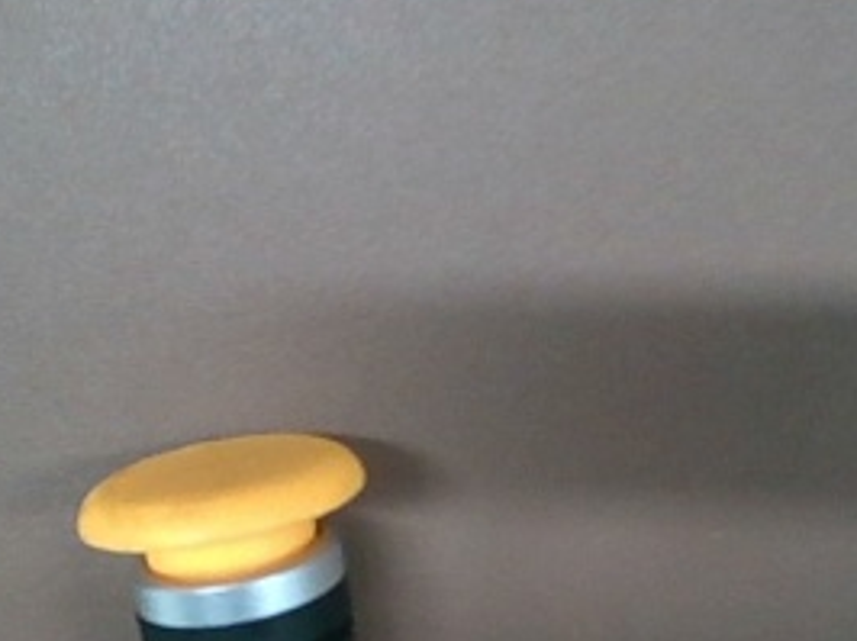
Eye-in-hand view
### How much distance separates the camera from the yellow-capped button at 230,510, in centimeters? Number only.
15.9

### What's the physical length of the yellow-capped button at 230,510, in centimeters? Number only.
3.7

